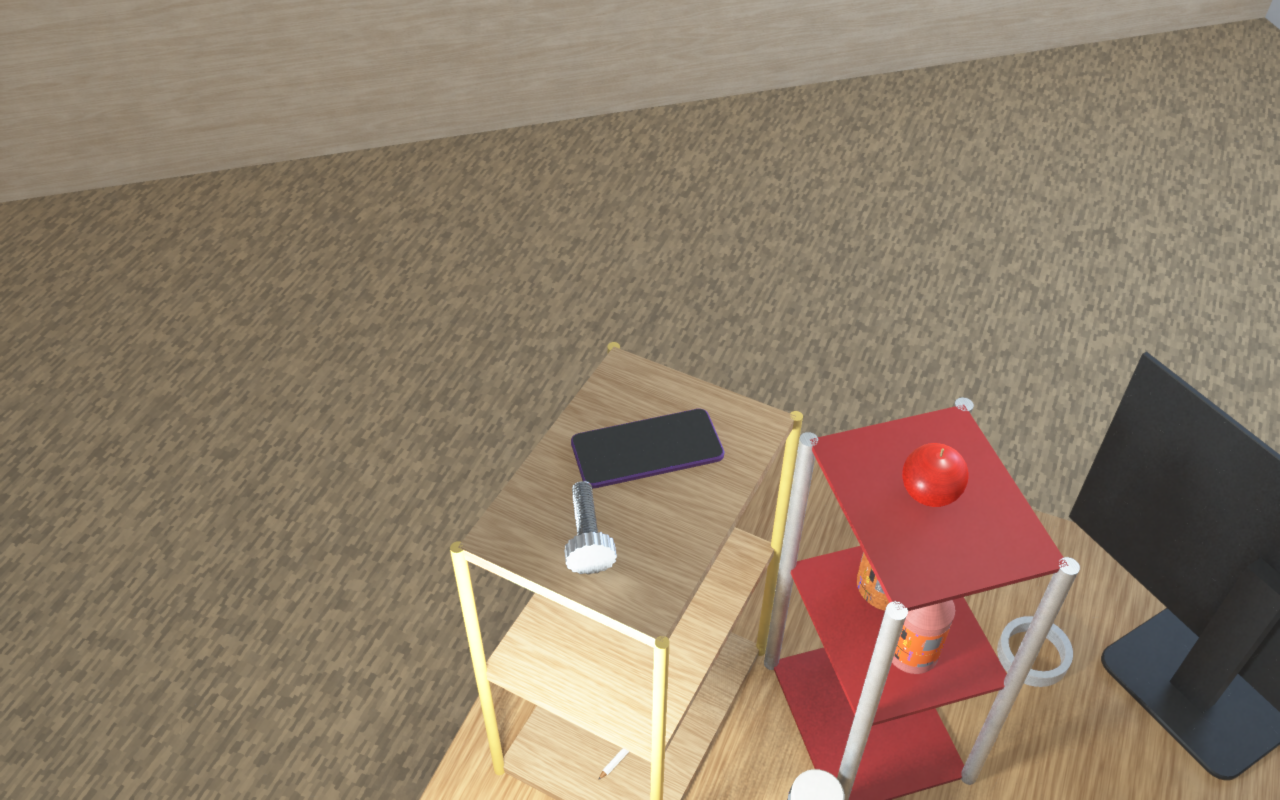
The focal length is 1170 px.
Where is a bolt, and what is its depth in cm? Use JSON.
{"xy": [588, 543], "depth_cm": 108.5}
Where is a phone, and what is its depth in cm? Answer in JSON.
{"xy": [646, 448], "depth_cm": 121.3}
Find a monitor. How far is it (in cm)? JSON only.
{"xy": [1199, 560], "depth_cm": 147.5}
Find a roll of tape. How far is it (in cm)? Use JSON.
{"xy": [1053, 637], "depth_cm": 161.8}
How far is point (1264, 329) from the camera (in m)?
3.239
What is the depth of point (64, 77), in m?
3.371
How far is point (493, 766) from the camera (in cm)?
148.2
